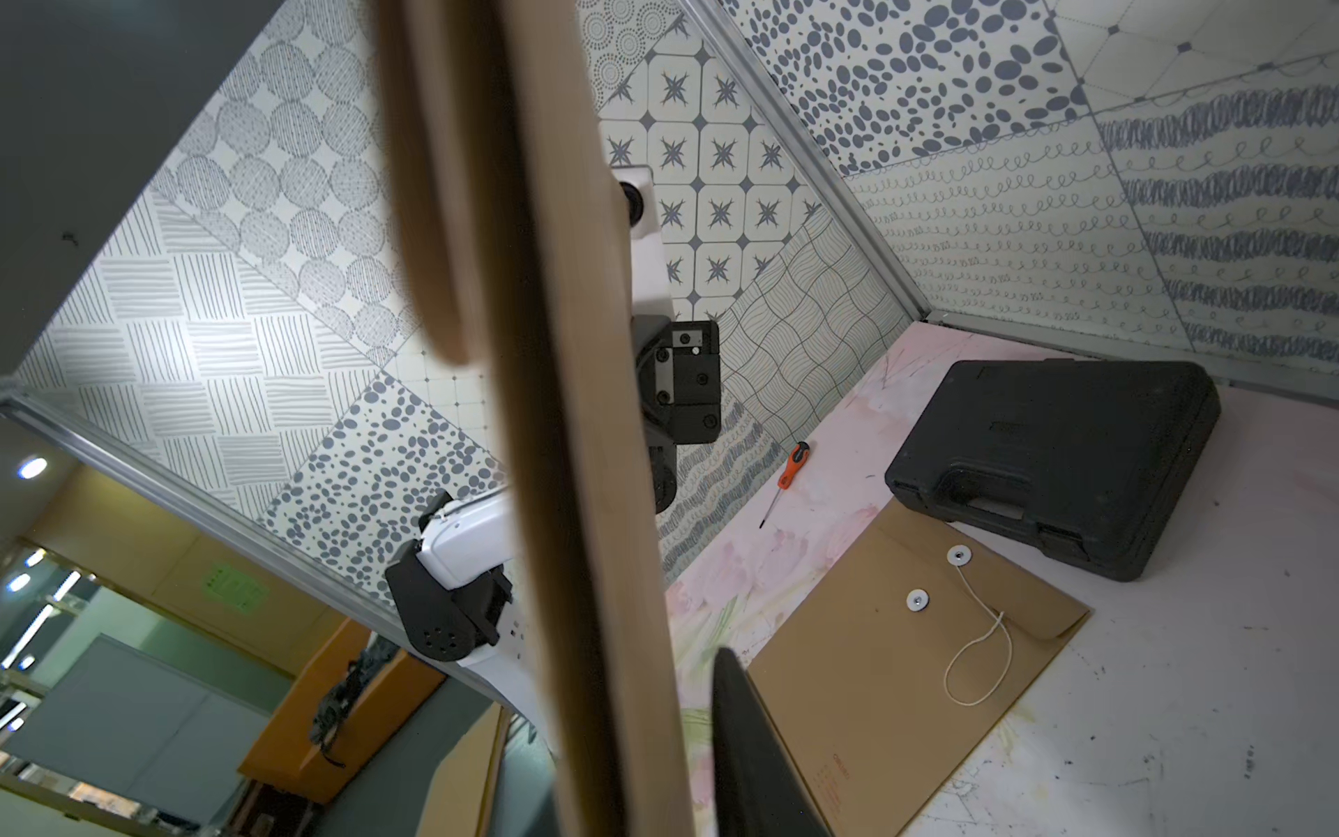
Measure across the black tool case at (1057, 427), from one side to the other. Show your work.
Physical size ≈ 18.7 cm
Edges: (1018, 540), (1081, 360)
Size in pixels = √((1081 - 1018)² + (540 - 360)²) = 191 px
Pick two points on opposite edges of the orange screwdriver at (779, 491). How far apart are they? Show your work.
Physical size ≈ 15.5 cm
Edges: (759, 527), (806, 443)
Size in pixels = √((806 - 759)² + (527 - 443)²) = 96 px
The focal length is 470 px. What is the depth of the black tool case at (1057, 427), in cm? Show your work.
Distance from the camera = focal length × physical size / size in pixels = 470 × 18.7 / 191 = 46.0 cm
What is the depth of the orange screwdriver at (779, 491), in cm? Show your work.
Distance from the camera = focal length × physical size / size in pixels = 470 × 15.5 / 96 = 75.9 cm
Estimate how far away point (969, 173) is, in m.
0.54
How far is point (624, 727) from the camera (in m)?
0.06
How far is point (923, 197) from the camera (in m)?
0.63
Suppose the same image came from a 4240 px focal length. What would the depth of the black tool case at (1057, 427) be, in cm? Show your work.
Distance from the camera = focal length × physical size / size in pixels = 4240 × 18.7 / 191 = 415.1 cm
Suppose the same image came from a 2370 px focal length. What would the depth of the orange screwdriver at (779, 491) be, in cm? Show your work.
Distance from the camera = focal length × physical size / size in pixels = 2370 × 15.5 / 96 = 382.7 cm
